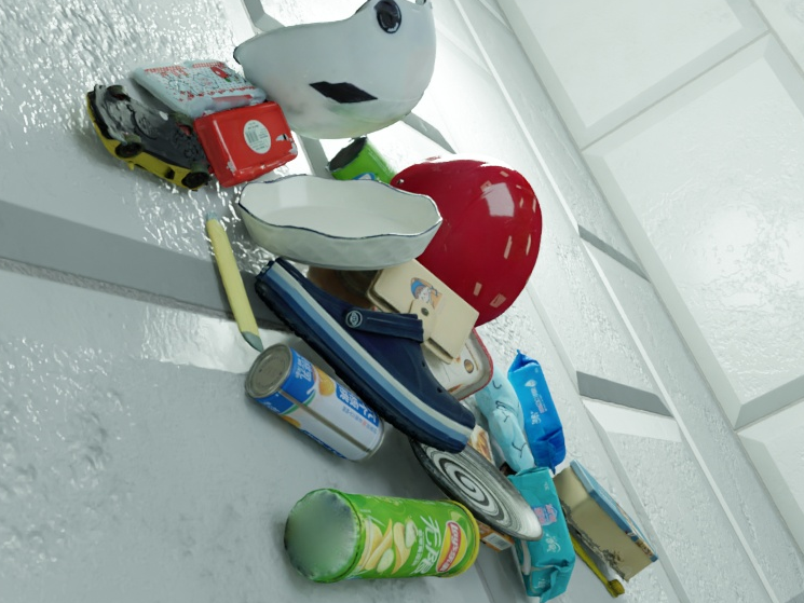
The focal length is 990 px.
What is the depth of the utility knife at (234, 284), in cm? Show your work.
Edges: (211, 216), (256, 351)
Physical size across the view ≈ 13.1 cm
Size in the image = sqrt((256 - 211)^2 + (351 - 216)^2) = 142 px
Distance from the camera = focal length * physical size / size in the image = 990 * 13.1 / 142 = 91.3 cm
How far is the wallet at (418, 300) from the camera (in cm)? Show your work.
Edges: (377, 273), (465, 345)
Physical size across the view ≈ 11.6 cm
Size in the image = sqrt((465 - 377)^2 + (345 - 273)^2) = 114 px
Distance from the camera = focal length * physical size / size in the image = 990 * 11.6 / 114 = 100.7 cm
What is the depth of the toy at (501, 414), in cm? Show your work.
Edges: (492, 377), (534, 468)
Physical size across the view ≈ 12.8 cm
Size in the image = sqrt((534 - 492)^2 + (468 - 377)^2) = 100 px
Distance from the camera = focal length * physical size / size in the image = 990 * 12.8 / 100 = 126.7 cm
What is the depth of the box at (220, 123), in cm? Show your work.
Edges: (134, 70), (296, 156)
Physical size across the view ≈ 19.4 cm
Size in the image = sqrt((296 - 134)^2 + (156 - 70)^2) = 183 px
Distance from the camera = focal length * physical size / size in the image = 990 * 19.4 / 183 = 105.0 cm
